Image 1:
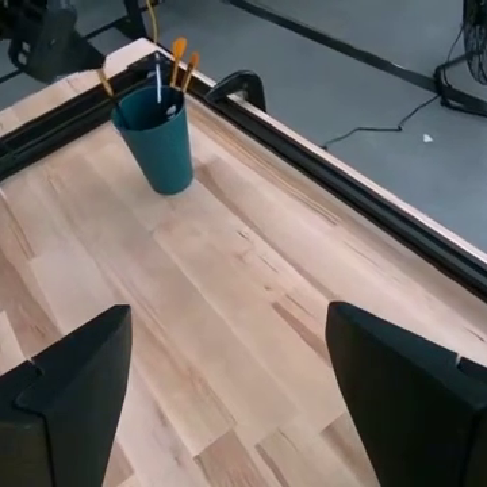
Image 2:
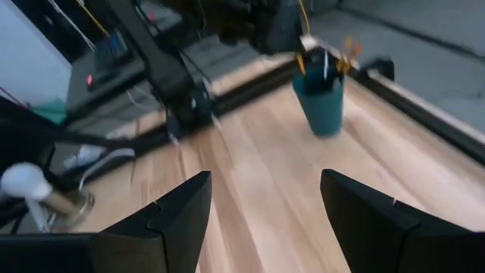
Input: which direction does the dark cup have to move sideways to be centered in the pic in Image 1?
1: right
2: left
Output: 1: right
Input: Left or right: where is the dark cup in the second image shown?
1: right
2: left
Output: 1: right
